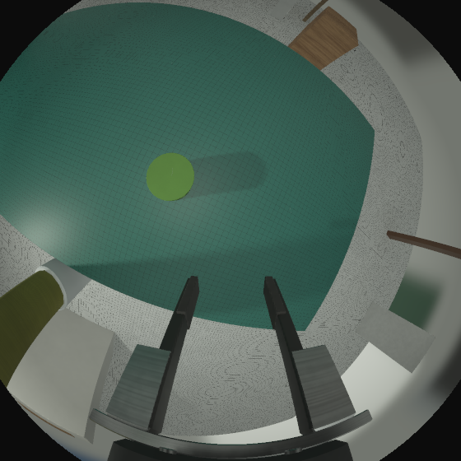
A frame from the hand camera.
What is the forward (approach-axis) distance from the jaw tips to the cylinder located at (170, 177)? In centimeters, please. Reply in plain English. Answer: The along-axis distance from the fingertips to the cylinder located at (170, 177) works out to 6.5 cm.
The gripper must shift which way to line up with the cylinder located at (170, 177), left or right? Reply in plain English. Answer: With the gripper as reference, the cylinder located at (170, 177) sits to the left.
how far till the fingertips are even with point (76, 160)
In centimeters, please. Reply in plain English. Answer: Counting only the direction the gripper points, point (76, 160) is ahead of the jaw tips by 8.2 cm.
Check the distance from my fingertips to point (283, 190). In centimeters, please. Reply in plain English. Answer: Measured at the fingertips, my distance to point (283, 190) is 19.8 cm.
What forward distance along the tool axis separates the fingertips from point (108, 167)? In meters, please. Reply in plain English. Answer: Looking down the gripper's axis, the fingertips are behind point (108, 167) by 0.097 m.
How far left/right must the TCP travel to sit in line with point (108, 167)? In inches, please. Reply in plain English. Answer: The lateral shift required before the jaws line up with point (108, 167) is 7.0 in to the left.
